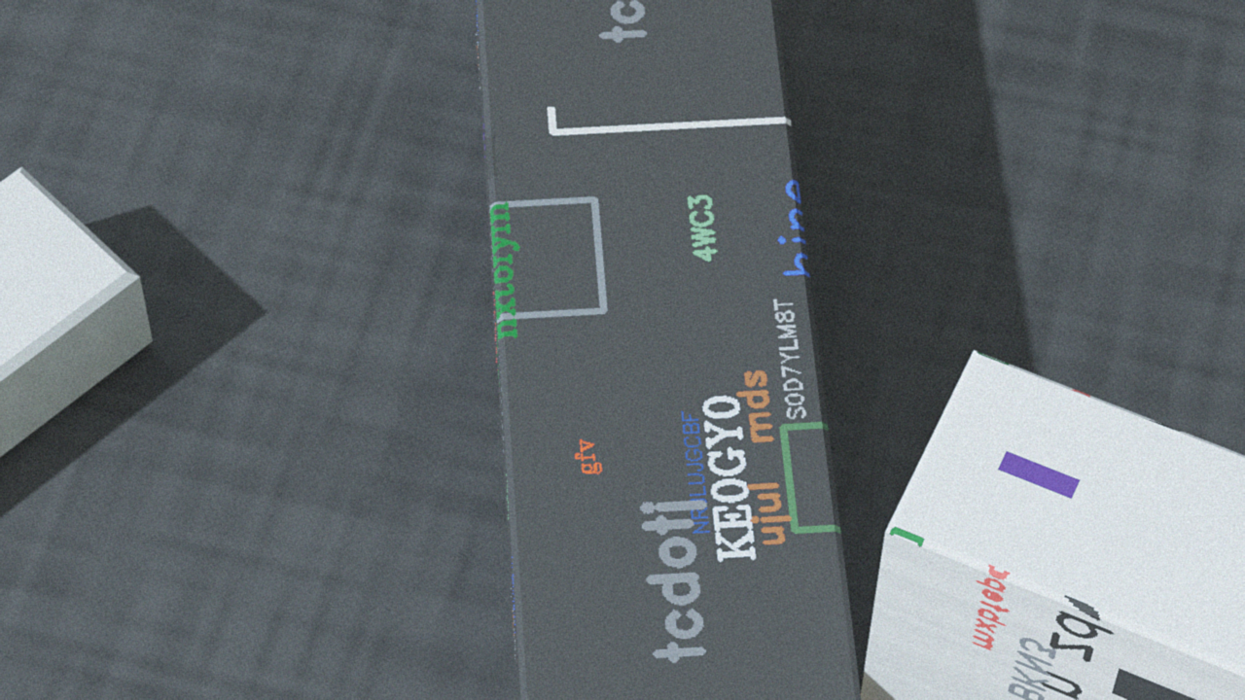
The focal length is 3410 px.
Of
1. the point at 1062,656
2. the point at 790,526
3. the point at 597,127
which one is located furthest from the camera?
the point at 597,127

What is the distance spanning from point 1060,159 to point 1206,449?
0.381 feet

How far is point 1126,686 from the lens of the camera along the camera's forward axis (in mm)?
398

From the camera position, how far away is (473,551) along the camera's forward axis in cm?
47.2

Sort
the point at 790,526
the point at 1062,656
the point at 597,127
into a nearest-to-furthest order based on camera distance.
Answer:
the point at 1062,656, the point at 790,526, the point at 597,127

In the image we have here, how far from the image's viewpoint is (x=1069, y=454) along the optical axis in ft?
1.31

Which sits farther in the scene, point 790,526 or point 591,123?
point 591,123

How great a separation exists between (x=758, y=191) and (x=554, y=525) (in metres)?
0.06

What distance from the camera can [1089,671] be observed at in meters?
0.40

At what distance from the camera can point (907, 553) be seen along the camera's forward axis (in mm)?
396

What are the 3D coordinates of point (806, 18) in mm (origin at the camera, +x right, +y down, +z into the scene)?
(28, -51, 522)

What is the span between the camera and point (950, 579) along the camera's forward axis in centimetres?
39.6

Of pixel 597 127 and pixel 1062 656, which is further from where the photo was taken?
pixel 597 127

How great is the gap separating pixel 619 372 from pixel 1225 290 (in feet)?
0.34

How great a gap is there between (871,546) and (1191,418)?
51 millimetres

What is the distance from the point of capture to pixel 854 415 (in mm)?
484

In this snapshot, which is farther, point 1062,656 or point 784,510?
point 784,510

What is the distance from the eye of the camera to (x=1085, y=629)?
0.39 meters

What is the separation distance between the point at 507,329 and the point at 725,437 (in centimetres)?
3.3

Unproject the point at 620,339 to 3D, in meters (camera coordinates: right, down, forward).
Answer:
(0.000, -0.001, 0.447)

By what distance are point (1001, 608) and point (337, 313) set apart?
5.25 inches

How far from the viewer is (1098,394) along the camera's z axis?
48.6cm

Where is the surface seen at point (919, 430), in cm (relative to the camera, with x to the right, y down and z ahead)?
(4.2, 1.1, 48.3)
